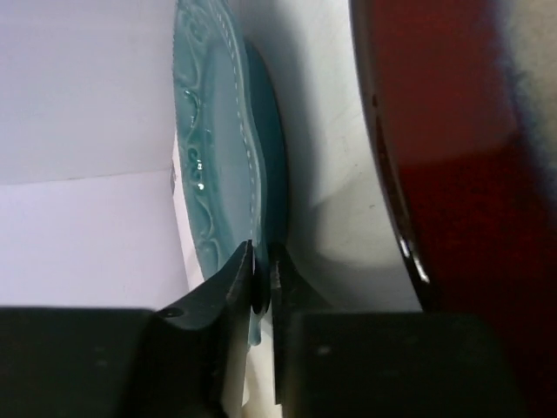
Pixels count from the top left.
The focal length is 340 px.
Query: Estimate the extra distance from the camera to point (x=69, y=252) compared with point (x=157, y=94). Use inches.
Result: approx. 6.3 inches
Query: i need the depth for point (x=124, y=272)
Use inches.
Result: approx. 25.5 inches
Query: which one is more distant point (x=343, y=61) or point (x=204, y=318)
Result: point (x=343, y=61)
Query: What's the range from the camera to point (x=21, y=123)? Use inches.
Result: approx. 17.7 inches
